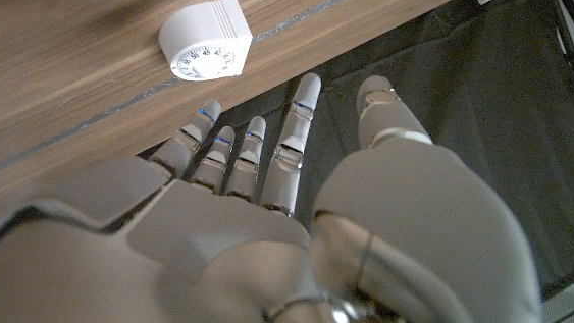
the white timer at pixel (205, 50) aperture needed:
0.09 m
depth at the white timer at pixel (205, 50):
0.23 m
